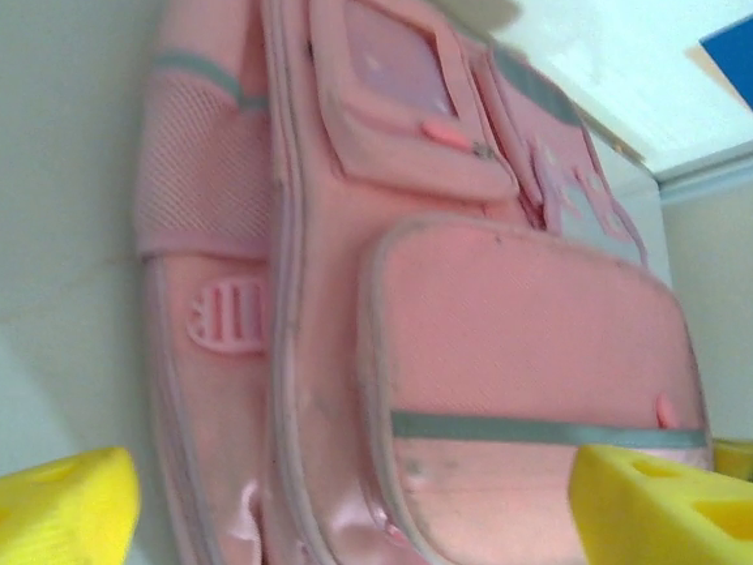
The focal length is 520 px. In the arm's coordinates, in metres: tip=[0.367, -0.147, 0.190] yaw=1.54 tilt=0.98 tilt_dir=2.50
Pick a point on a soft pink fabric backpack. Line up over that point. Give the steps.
Soft pink fabric backpack: at (405, 303)
Going straight down, the gripper lands at: (94, 455)
Error right in the image ≈ 0.079 m
Error up in the image ≈ 0.056 m
Image right, in the arm's axes = (cos(yaw), sin(yaw)) = (cos(1.54), sin(1.54)) = (0.031, 1.000)
Image up, in the arm's axes = (-sin(yaw), cos(yaw)) = (-1.000, 0.031)
Move = error right × image right + error up × image up = 0.079 × (0.031, 1.000) + 0.056 × (-1.000, 0.031) = (-0.054, 0.081) m
New position = tip + move = (0.367, -0.147) + (-0.054, 0.081) = (0.313, -0.066) m
Length of the move = √((-0.054)² + 0.081²) = 0.097 m
Lined up to begin with (within 0.02 m)? 0.097 ≥ 0.02, so no
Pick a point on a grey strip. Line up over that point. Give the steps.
Grey strip: at (196, 64)
Going straight down, the gripper lands at: (94, 455)
Error right in the image ≈ 0.010 m
Error up in the image ≈ 0.172 m
Image right, in the arm's axes = (cos(yaw), sin(yaw)) = (cos(1.54), sin(1.54)) = (0.031, 1.000)
Image up, in the arm's axes = (-sin(yaw), cos(yaw)) = (-1.000, 0.031)
Move = error right × image right + error up × image up = 0.010 × (0.031, 1.000) + 0.172 × (-1.000, 0.031) = (-0.172, 0.015) m
New position = tip + move = (0.367, -0.147) + (-0.172, 0.015) = (0.195, -0.132) m
Length of the move = √((-0.172)² + 0.015²) = 0.173 m
Lined up to begin with (within 0.02 m)? 0.173 ≥ 0.02, so no
